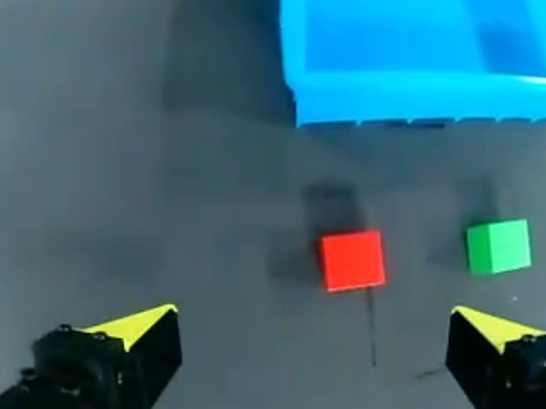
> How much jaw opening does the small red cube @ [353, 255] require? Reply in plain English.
Best guess: 0.031 m.
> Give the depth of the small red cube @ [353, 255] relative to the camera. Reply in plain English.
It's roughly 0.190 m from the lens.
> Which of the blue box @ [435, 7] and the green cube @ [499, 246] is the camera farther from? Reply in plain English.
It would be the blue box.
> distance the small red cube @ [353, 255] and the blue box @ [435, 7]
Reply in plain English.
~0.196 m
